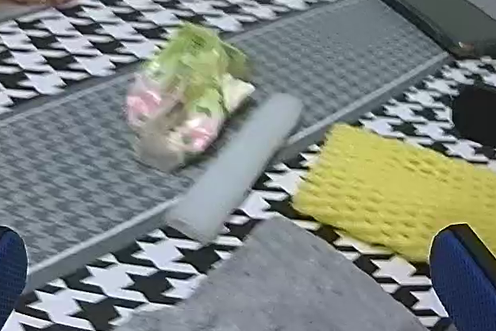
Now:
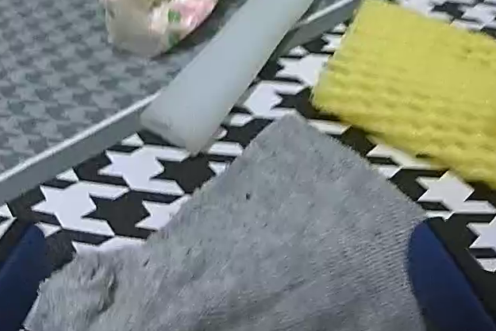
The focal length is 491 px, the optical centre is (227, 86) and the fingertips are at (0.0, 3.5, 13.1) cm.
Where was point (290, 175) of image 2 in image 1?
[276, 256]
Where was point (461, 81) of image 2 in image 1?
[408, 187]
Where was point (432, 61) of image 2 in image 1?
[386, 172]
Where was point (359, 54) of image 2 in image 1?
[328, 169]
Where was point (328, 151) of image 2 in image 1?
[304, 239]
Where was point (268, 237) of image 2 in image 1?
[260, 298]
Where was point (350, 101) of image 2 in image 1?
[321, 205]
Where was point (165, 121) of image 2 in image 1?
[182, 219]
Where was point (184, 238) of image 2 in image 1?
[202, 301]
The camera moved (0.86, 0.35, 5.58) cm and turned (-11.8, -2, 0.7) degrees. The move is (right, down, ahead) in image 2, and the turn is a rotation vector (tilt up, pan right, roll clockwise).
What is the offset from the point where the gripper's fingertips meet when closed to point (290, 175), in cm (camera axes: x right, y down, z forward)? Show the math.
Same point in image 1: (276, 256)
Lens distortion: too large to triangulate
Depth by eye ≈ 13.0 cm
Right of the camera = (x − centre x) × depth / focal length = (290 − 227) × 13.0 / 491 = 1.7 cm
Down from the camera = (y − centre y) × depth / focal length = (175 − 86) × 13.0 / 491 = 2.4 cm
Offset = (right, down, depth) − fingertips = (1.7, 2.4, 13.0) − (0.0, 3.5, 13.1) = (1.7, -1.1, -0.1) cm
Between the fingers? maybe
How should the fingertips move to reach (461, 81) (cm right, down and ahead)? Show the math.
Same point in image 1: (408, 187)
Lens distortion: too large to triangulate
Depth by eye ≈ 16.1 cm
Right of the camera ≈ 8.4 cm
Down from the camera ≈ -0.2 cm
Offset = (right, down, depth) − fingertips = (8.4, -0.2, 16.1) − (0.0, 3.5, 13.1) = (8.4, -3.7, 3.0) cm
Between the fingers? no
